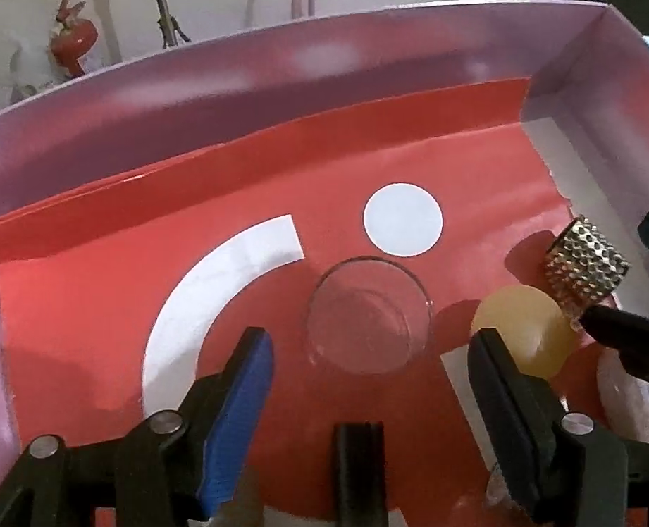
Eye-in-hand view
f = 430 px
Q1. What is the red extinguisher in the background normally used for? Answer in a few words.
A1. Putting out fires

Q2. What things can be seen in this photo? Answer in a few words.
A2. Black gripper fingers, clear disc, yellow round object, studded metallic cylinder, white shapes, fire extinguisher

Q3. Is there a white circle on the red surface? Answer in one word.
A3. Yes

Q4. What's the range from the camera to point <119, 72> (cm)? Use a full sentence.
A4. The camera sees point <119, 72> at a depth of 11.9 cm.

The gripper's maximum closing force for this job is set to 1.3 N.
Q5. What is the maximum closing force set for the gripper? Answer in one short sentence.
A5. The maximum closing force is set to 1.3 N.

